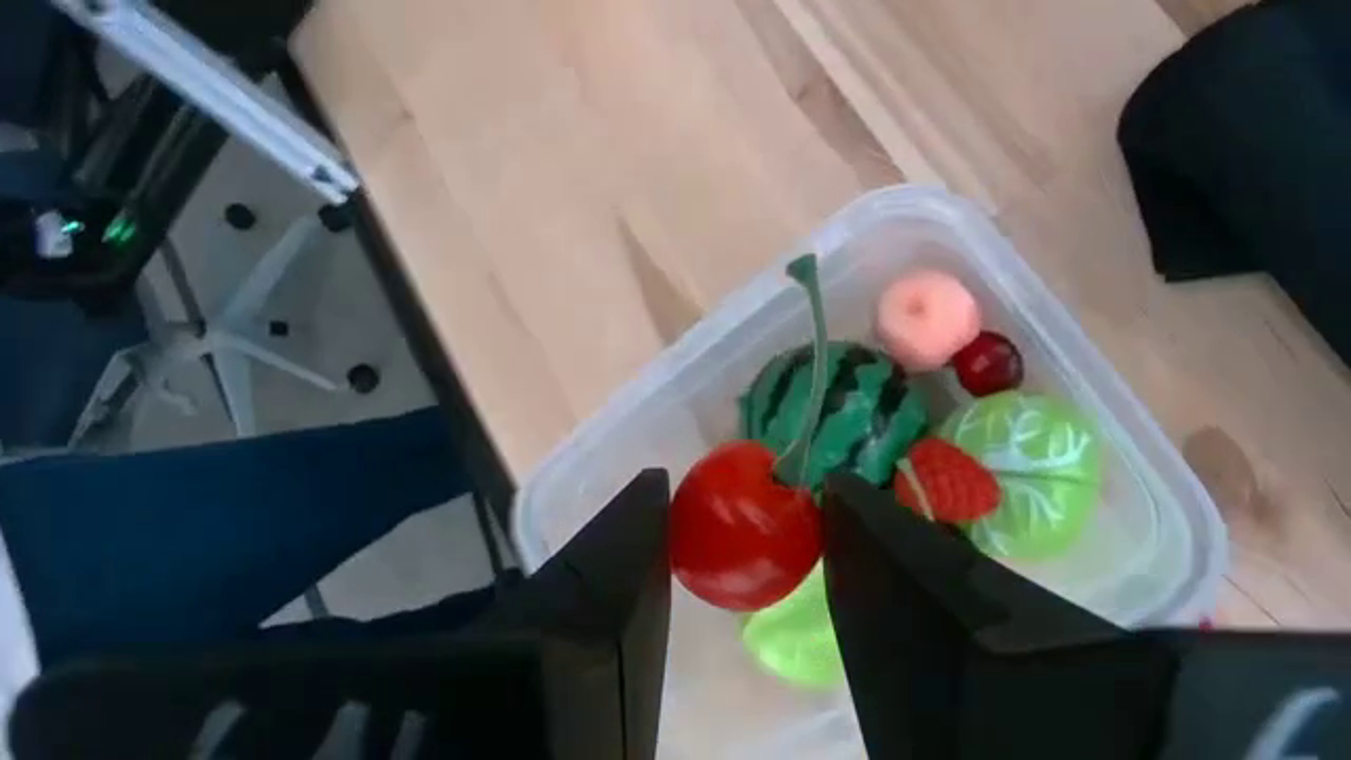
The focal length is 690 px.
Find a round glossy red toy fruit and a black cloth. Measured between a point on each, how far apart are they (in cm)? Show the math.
Round glossy red toy fruit: at (986, 362), depth ≈ 21.7 cm
Black cloth: at (1235, 117), depth ≈ 17.8 cm
Difference in the image plane ≈ 8.0 cm
Depth difference = 21.7 - 17.8 = 3.9 cm
Distance = √(difference in the image plane² + depth difference²) = √(8.0² + 3.9²) = 8.9 cm
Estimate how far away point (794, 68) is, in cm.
26.4
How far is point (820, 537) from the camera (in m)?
0.102
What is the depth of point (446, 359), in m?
0.357
